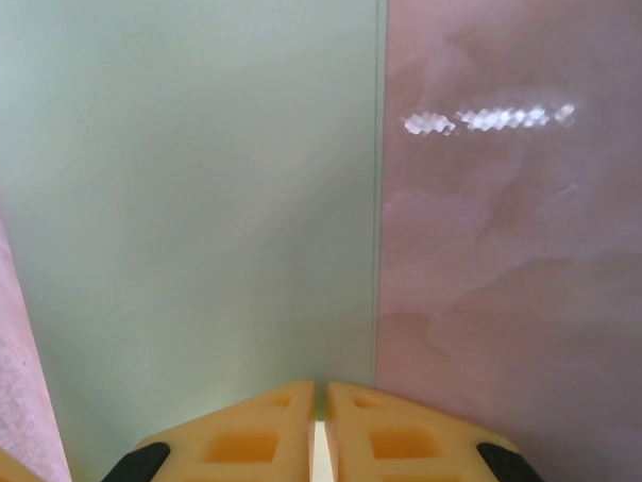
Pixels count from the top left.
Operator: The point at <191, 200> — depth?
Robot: Around 3.8 inches.
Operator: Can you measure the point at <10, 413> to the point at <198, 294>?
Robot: Around 10.8 inches.
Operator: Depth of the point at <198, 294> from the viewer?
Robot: It's roughly 4.2 inches from the lens.
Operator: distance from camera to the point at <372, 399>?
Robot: Maybe 3.1 inches.
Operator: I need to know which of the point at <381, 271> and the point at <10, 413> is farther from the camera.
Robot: My answer is the point at <10, 413>.
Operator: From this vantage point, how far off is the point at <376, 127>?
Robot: 2.6 inches.
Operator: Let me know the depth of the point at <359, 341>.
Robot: 3.2 inches.
